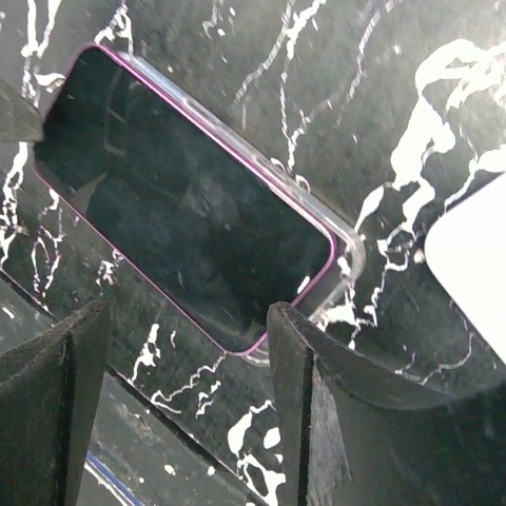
Distance from the fingertips to the phone at pixel [185, 221]: 6 cm.
